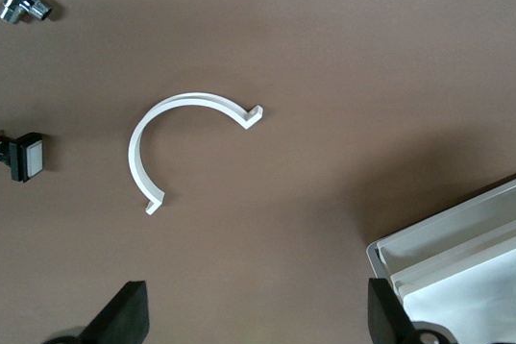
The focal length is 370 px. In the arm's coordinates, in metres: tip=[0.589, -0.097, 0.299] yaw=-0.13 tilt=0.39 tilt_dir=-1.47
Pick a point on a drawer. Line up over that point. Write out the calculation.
Drawer: at (473, 247)
Spot straight below the gripper: (249, 83)
Gap right in the picture ≈ 0.267 m
Gap up in the picture ≈ -0.196 m
Picture right, in the arm's axes = (cos(yaw), sin(yaw)) = (cos(-0.13), sin(-0.13)) = (0.992, -0.130)
Picture up, in the arm's axes = (-sin(yaw), cos(yaw)) = (0.130, 0.992)
Move = gap right * picture right + gap up * picture up = 0.267 * (0.992, -0.130) + (-0.196) * (0.130, 0.992) = (0.239, -0.229) m
Target = tip + move = (0.589, -0.097) + (0.239, -0.229) = (0.828, -0.326) m
Distance to move = sqrt(0.239^2 + (-0.229)^2) = 0.331 m
Lined up before moving (within 0.02 m)? 0.331 >= 0.02, so no
